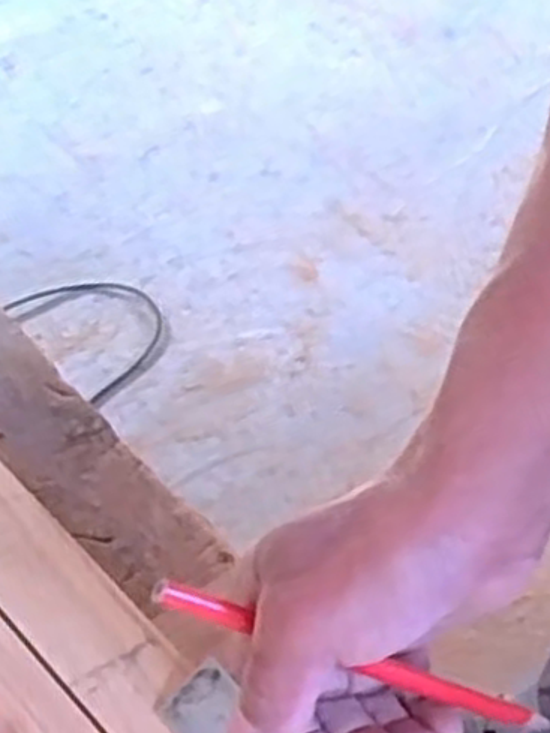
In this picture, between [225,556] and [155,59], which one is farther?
[155,59]

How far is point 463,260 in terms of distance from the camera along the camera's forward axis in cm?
154.1

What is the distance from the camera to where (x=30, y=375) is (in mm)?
580

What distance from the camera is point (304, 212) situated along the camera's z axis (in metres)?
1.619

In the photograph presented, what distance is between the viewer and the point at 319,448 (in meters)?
1.363

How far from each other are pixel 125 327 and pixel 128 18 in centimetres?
64.6

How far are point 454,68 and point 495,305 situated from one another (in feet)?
5.141

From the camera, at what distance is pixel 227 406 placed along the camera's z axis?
4.566 ft

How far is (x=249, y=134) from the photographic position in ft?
5.615

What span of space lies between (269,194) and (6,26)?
0.563 meters

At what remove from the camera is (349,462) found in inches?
53.59

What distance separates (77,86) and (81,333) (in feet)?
1.638

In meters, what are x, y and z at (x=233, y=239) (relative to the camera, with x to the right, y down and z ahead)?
(-0.062, -0.186, 1.576)

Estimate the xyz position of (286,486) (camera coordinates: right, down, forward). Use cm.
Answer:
(1.6, 15.6, 134.2)

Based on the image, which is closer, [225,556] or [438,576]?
[438,576]

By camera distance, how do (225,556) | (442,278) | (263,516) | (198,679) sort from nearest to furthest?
1. (198,679)
2. (225,556)
3. (263,516)
4. (442,278)

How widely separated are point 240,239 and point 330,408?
331 millimetres

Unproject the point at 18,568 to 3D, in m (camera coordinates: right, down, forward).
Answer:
(-0.100, 0.079, 0.400)

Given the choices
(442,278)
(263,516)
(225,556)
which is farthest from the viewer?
(442,278)

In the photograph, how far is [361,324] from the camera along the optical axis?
147.1 centimetres

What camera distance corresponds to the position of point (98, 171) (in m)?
1.658

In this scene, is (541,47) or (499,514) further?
(541,47)

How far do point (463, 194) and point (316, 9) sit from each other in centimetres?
47.8
